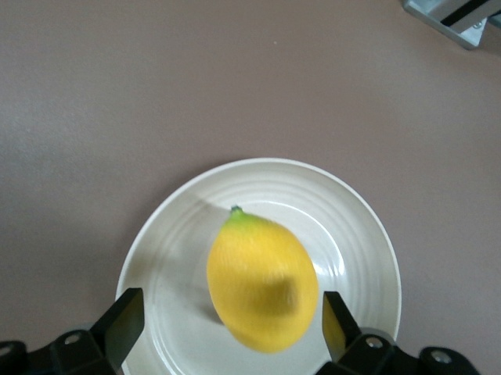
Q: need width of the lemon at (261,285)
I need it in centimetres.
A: 7.2 cm
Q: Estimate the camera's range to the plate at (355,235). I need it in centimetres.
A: 23.0 cm
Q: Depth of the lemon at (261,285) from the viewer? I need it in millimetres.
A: 164 mm
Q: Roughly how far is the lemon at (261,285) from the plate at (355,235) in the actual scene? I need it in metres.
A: 0.100 m
